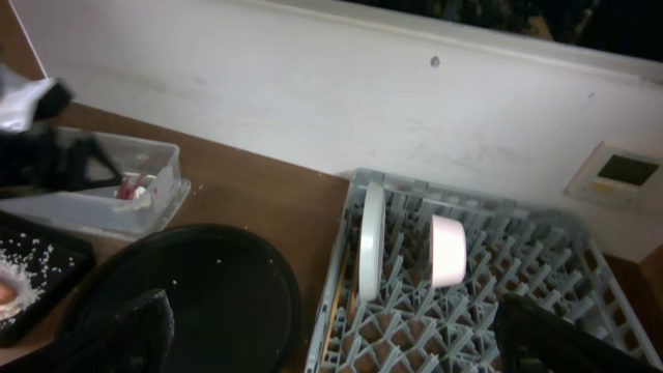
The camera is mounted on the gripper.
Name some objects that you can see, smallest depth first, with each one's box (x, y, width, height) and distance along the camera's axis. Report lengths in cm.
- white plate: [358, 182, 27, 120], 44.1 cm
- black round tray: [57, 225, 243, 148], 57.4 cm
- black square tray: [0, 211, 95, 137], 59.1 cm
- clear plastic container: [0, 127, 191, 113], 60.8 cm
- gray plastic dish rack: [305, 170, 358, 203], 69.1 cm

